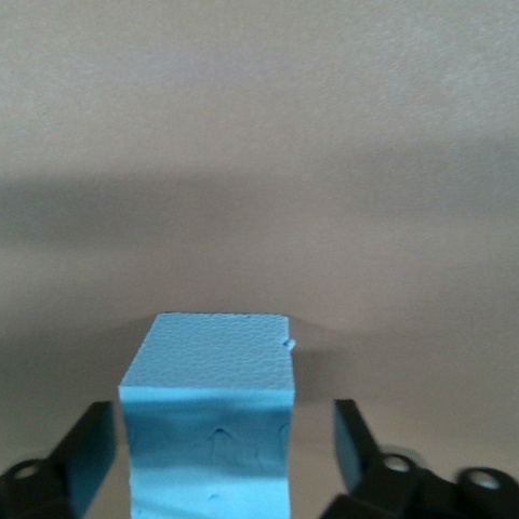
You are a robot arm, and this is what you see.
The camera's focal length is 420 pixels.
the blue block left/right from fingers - Left by 4mm
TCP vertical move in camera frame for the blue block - Up
